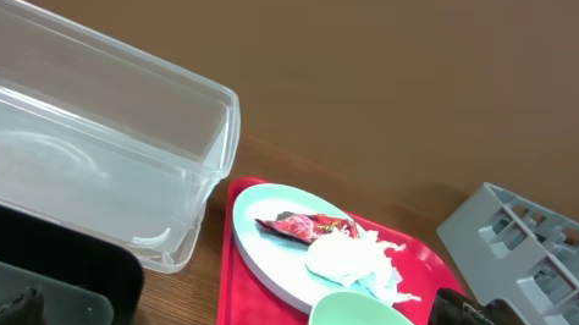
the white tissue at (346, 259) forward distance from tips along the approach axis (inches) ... 11
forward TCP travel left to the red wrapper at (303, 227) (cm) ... 29
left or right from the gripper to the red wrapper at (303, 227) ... right
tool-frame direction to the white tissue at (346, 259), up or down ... down
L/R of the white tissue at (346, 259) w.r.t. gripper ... right
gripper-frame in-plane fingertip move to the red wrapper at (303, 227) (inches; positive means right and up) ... [3, -7]
